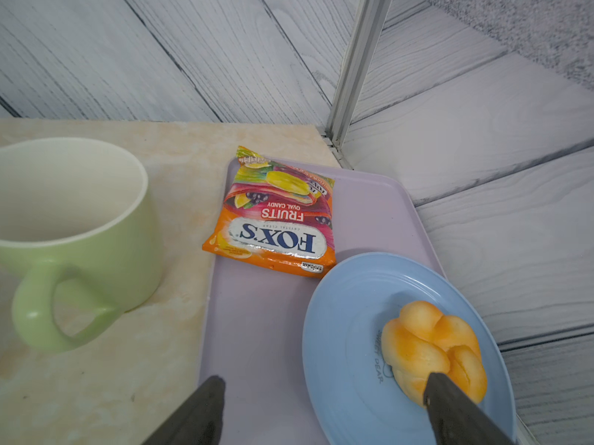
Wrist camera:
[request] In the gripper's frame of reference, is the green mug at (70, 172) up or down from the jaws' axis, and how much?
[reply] Up: 0.050 m.
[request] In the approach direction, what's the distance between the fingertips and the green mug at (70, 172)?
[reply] Approximately 0.102 m.
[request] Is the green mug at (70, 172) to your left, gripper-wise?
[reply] Yes.
